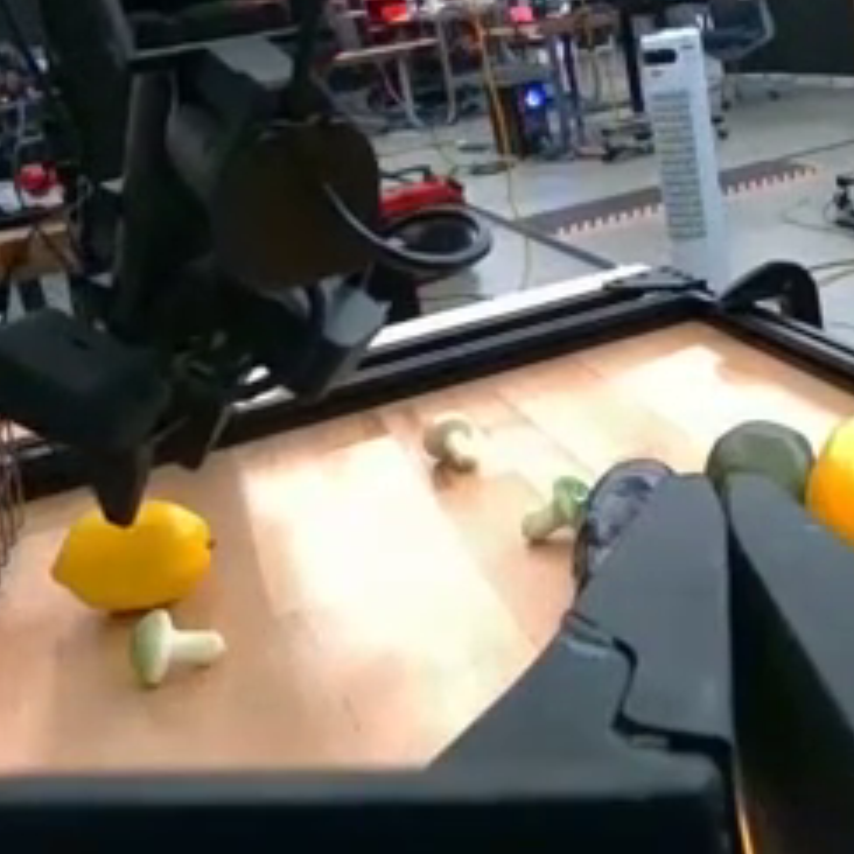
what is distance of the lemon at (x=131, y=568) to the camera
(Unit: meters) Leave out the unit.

0.524

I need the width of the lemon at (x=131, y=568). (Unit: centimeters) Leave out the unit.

4.1

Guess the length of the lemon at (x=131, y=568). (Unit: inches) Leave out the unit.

2.6

